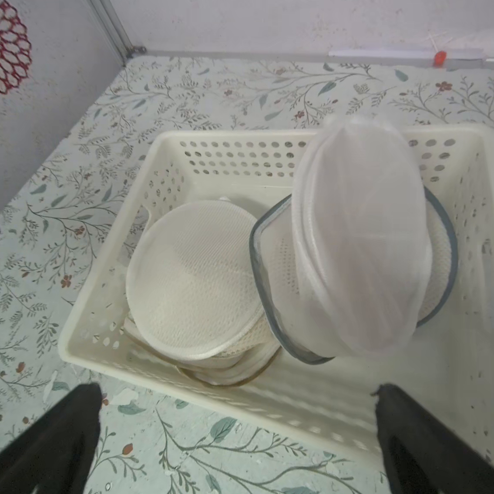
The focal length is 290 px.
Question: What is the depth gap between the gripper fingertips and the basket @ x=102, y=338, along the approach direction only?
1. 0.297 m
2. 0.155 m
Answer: 2. 0.155 m

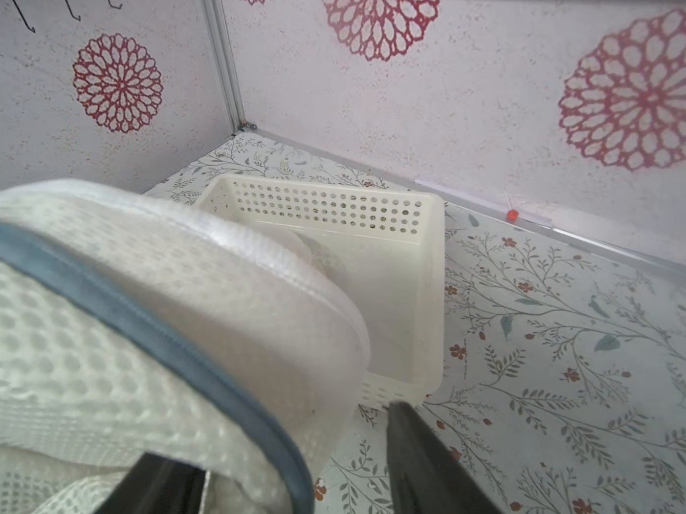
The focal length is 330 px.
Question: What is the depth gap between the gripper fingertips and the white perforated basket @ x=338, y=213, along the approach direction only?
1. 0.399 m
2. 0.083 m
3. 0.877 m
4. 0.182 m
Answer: 1. 0.399 m

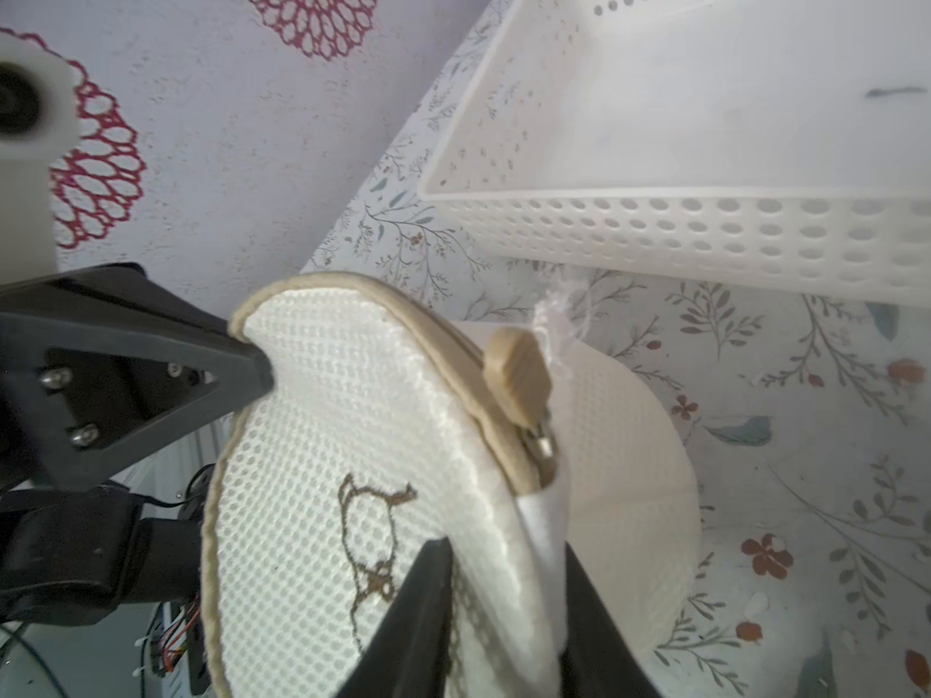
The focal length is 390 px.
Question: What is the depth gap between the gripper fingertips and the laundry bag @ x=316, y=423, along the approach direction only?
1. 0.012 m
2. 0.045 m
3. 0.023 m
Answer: 2. 0.045 m

